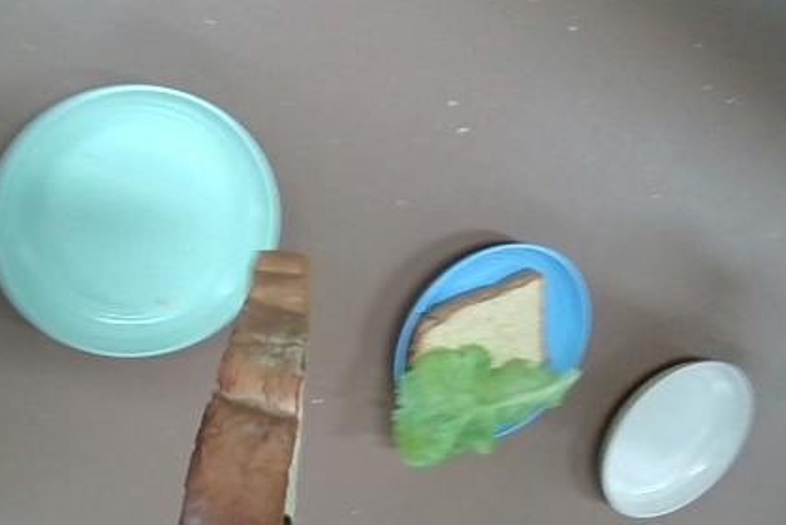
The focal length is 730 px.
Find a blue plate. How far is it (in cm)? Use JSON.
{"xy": [566, 317], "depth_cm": 68.0}
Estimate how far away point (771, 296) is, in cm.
78.9
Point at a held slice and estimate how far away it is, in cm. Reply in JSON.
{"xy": [252, 424], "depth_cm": 13.7}
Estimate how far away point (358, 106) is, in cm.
55.2
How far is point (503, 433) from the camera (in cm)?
69.9
